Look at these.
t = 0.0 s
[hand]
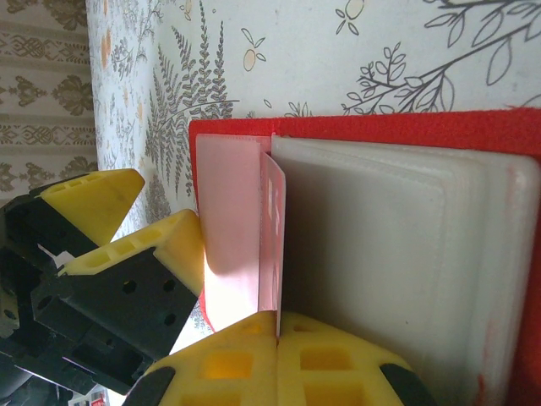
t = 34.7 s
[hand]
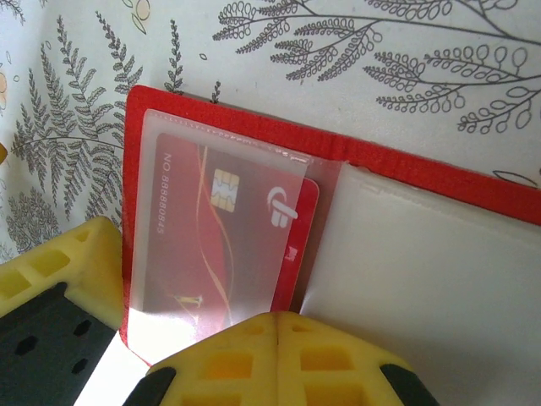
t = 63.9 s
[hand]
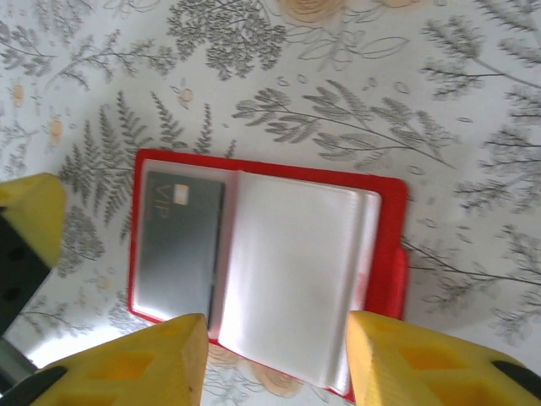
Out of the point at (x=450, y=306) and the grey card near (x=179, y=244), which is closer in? point at (x=450, y=306)
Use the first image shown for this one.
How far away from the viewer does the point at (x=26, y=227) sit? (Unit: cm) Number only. 21.0
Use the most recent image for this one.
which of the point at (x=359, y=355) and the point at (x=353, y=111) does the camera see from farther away point at (x=353, y=111)
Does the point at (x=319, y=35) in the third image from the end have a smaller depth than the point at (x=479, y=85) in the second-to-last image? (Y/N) N
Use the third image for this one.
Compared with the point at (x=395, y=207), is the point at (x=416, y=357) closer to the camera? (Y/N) Y
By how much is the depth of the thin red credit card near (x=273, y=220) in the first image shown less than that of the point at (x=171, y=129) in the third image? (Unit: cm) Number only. 10.1
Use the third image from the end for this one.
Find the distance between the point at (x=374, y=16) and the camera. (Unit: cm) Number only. 7.7
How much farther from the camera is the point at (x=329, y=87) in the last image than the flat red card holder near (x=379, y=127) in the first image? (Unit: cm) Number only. 8.4
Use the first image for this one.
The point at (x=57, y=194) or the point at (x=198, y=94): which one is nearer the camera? point at (x=198, y=94)
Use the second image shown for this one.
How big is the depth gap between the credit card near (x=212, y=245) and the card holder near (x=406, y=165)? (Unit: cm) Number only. 3.1
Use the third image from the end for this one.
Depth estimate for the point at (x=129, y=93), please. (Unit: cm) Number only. 30.1
